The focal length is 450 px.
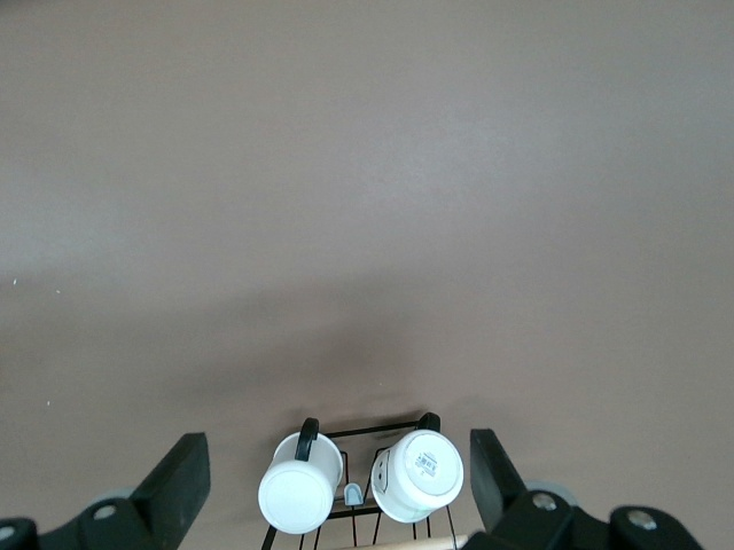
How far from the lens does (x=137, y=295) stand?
0.633 metres

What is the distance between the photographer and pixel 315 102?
0.589 m

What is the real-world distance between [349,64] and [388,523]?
0.643 meters

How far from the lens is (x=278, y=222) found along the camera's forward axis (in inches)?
24.15

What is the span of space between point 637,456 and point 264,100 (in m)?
0.738

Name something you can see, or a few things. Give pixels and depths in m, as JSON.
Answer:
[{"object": "mug rack", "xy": [354, 496], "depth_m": 0.519}]

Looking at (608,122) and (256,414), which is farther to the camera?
(256,414)

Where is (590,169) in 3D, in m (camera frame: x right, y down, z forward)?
(0.296, -0.145, 0.593)

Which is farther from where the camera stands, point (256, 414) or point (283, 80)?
point (256, 414)

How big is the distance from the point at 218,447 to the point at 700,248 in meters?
0.747

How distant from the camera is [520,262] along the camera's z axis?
2.014 ft

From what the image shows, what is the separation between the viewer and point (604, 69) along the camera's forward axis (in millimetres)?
574

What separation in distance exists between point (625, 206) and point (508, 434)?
362 millimetres

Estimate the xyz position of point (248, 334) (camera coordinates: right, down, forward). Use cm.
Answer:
(-17.5, 8.2, 63.8)

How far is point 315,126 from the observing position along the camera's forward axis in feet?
1.946

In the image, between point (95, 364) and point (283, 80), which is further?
point (95, 364)

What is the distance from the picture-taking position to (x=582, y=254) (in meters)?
0.610

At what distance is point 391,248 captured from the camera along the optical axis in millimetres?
615
